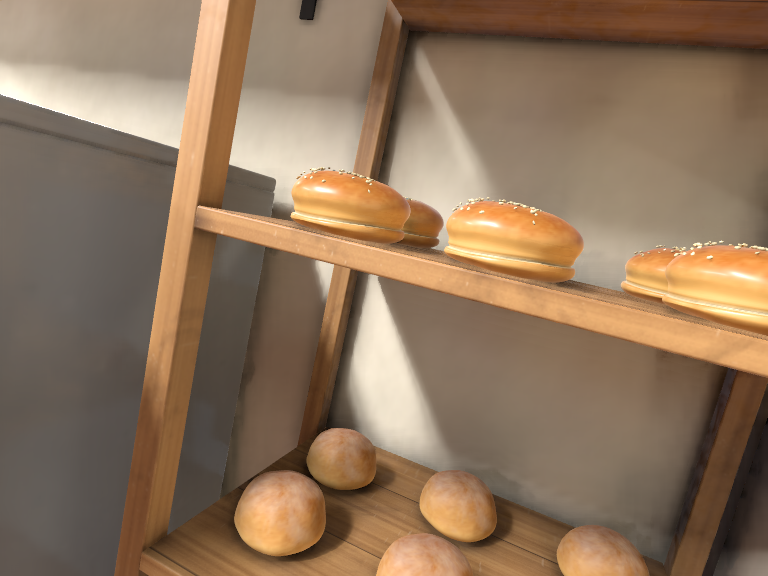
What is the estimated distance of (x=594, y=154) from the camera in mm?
545

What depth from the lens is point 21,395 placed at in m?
0.40

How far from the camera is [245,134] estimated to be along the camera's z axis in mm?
729

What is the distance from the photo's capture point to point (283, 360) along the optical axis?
72.1cm

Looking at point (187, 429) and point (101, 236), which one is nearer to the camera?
point (101, 236)

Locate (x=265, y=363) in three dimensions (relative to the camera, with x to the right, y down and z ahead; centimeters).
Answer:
(-19.2, 12.2, 73.4)

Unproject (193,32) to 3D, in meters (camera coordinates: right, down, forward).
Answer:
(-0.319, -0.427, 0.758)

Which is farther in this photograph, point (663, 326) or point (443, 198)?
point (443, 198)

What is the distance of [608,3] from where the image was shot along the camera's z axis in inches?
18.08

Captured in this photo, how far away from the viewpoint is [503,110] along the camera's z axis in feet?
1.91

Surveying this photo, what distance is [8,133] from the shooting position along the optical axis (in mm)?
345

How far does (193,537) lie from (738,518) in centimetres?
57.1

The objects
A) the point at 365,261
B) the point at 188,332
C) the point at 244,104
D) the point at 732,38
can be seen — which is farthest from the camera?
the point at 244,104

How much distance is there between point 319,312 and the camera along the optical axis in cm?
69.3

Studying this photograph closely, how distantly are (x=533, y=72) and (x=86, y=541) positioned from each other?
761mm

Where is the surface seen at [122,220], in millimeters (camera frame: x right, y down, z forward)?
(-260, -67, 450)

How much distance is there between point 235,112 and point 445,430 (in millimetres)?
476

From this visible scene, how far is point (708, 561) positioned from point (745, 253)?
1.452ft

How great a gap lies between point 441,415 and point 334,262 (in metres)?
0.39

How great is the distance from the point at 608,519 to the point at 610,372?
0.598 feet

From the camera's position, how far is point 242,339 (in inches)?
26.70

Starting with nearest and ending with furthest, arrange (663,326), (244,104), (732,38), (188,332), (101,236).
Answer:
1. (663,326)
2. (188,332)
3. (101,236)
4. (732,38)
5. (244,104)

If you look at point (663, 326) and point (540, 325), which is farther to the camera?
point (540, 325)
